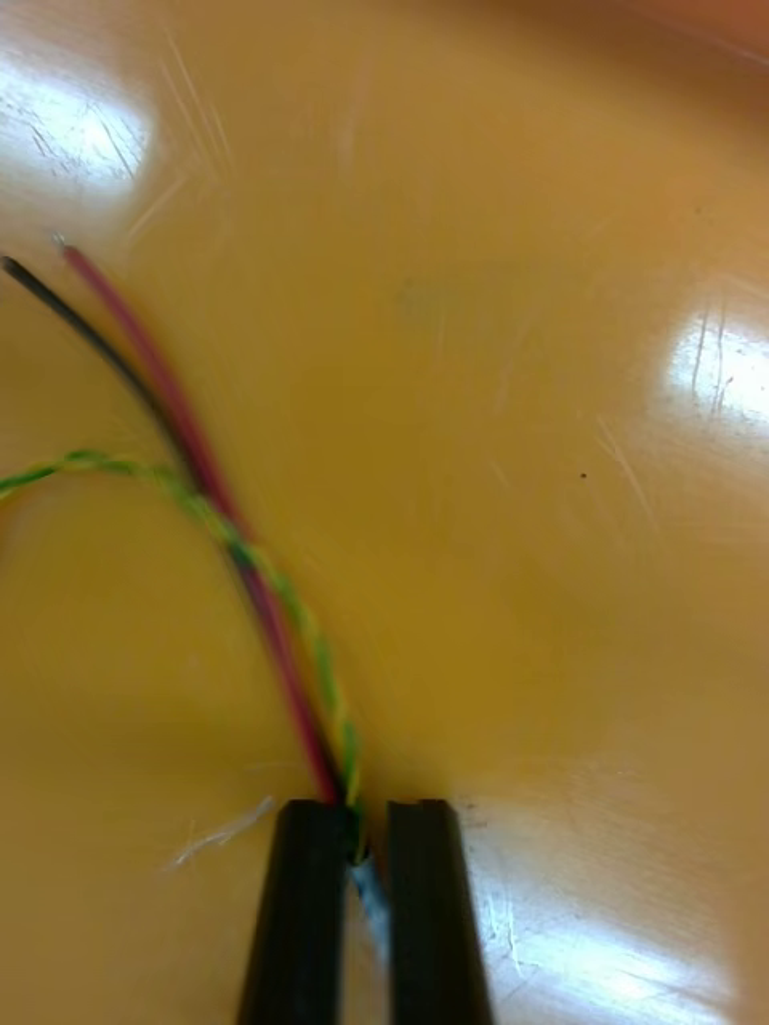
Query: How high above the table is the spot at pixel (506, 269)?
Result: It's 0.0 cm up.
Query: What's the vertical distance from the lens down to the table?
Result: The camera is at 9.1 cm.
